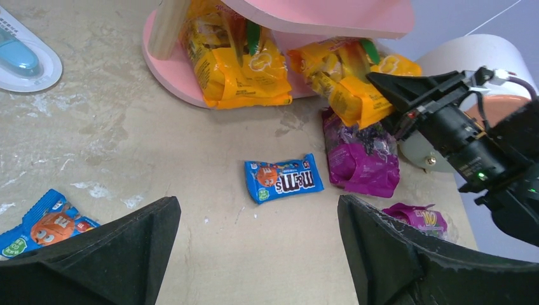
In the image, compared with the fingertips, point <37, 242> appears lower.
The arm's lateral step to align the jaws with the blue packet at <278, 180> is 1.4 cm right.
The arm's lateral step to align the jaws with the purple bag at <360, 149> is 15.3 cm right.
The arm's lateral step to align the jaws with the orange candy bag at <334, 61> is 9.7 cm right.
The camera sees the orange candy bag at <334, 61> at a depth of 40.1 cm.
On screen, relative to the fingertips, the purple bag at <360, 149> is higher.
